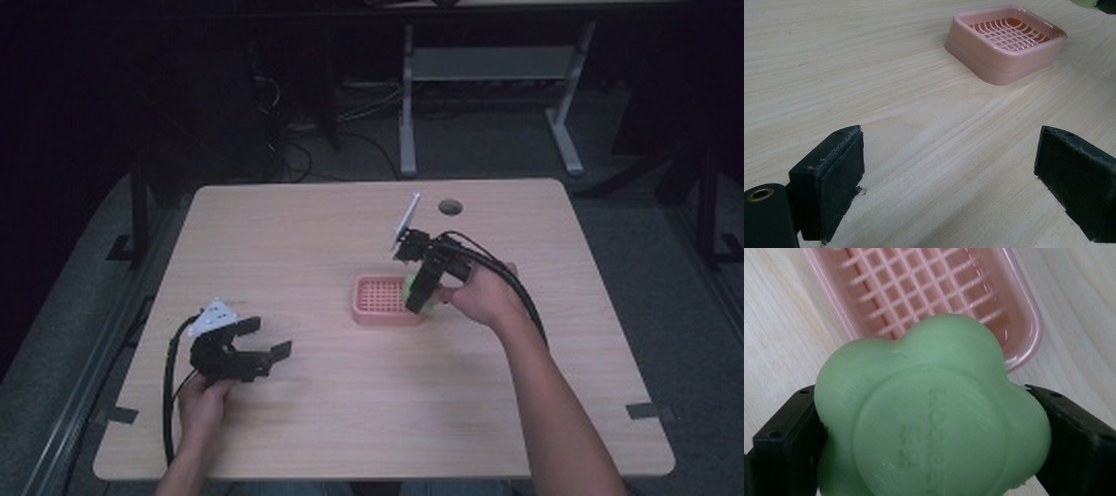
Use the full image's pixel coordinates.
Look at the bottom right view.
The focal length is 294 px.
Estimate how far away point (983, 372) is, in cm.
6.8
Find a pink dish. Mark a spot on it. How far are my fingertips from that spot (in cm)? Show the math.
Where the fingertips would meet: at (919, 396), depth ≈ 11.2 cm
Pink dish: at (934, 285), depth ≈ 15.4 cm
Forward = object depth − fingertip depth = 15.4 − 11.2 = 4.2 cm
Right of the fingertips ≈ 1.2 cm
Down from the fingertips ≈ -5.6 cm
Distance = √(forward² + right² + down²) = √(4.2² + 1.2² + (-5.6)²) = 7.1 cm
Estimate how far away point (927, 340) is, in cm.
6.9
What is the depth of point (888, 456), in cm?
6.8
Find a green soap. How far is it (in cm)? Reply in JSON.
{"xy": [932, 431], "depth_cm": 6.6}
